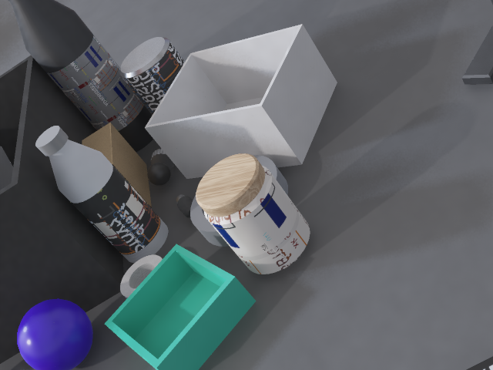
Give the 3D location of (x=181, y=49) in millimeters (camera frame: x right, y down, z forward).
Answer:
(-99, -206, 1156)

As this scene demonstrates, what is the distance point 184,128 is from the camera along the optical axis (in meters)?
0.819

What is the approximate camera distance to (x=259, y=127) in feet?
2.532

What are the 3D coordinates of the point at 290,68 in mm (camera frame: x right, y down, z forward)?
(46, -121, 791)

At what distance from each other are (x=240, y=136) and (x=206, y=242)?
0.116 metres

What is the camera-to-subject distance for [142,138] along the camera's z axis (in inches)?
39.23

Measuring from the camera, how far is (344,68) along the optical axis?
0.877m

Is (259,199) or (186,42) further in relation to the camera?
(186,42)

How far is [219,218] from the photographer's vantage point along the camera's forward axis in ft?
2.161

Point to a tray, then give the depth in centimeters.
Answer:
[176,307], 73.5 centimeters

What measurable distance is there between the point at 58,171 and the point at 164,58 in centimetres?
22.1

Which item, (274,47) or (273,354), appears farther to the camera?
(274,47)

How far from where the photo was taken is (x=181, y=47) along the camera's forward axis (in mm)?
1162

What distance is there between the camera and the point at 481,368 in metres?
0.506

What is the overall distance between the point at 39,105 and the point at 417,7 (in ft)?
1.489

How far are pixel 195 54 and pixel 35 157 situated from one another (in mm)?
239

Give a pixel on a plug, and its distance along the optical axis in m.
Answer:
[184, 204], 0.824 m

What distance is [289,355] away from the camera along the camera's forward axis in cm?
62.2

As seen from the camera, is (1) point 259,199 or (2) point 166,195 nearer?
(1) point 259,199
